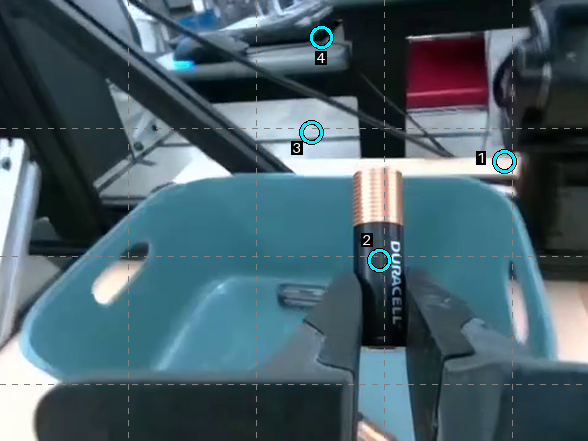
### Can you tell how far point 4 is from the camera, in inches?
about 26.8 in

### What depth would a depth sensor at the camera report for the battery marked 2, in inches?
about 3.9 in

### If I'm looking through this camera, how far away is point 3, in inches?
about 92.6 in

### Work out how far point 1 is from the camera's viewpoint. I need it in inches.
about 13.6 in

